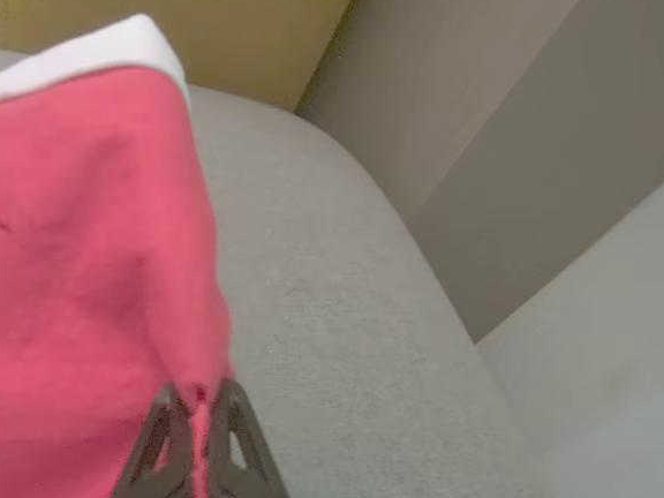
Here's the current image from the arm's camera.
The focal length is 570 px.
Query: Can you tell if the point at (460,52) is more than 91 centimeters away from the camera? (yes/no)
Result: no
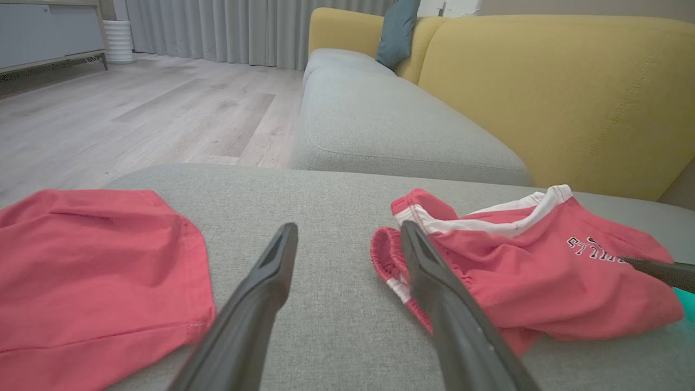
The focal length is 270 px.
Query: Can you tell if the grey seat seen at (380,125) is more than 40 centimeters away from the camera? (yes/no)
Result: yes
